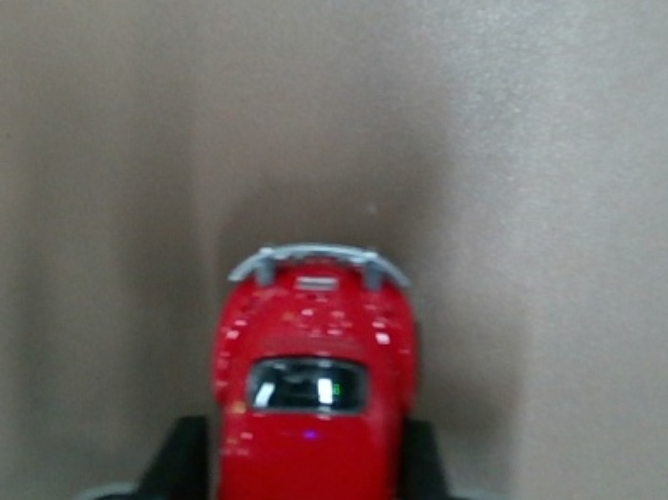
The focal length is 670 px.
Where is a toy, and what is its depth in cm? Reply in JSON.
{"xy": [314, 364], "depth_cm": 13.0}
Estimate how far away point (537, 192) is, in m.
0.154
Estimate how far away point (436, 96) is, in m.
0.151
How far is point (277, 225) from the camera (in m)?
0.156
